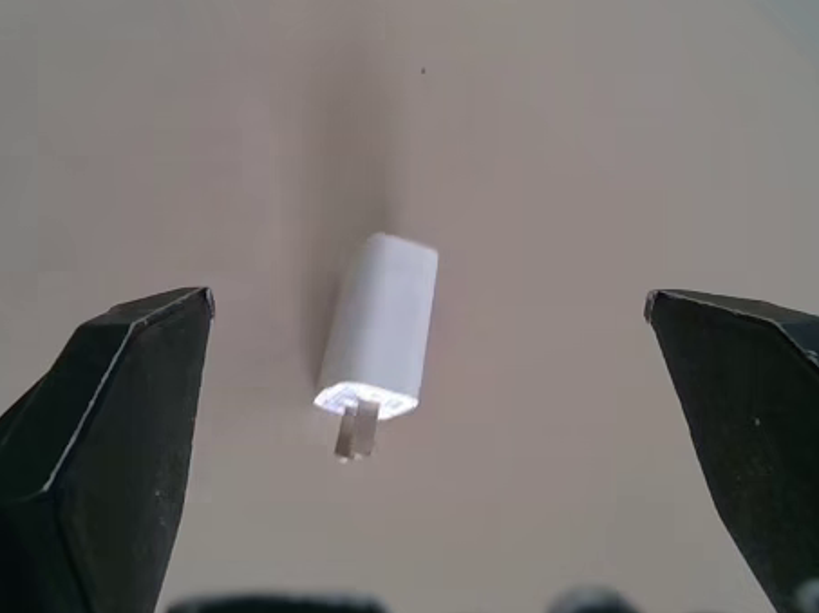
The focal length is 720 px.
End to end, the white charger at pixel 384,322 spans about 0.066 m.
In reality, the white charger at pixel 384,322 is 0.030 m wide.
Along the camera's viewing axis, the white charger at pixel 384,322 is 0.210 m out.
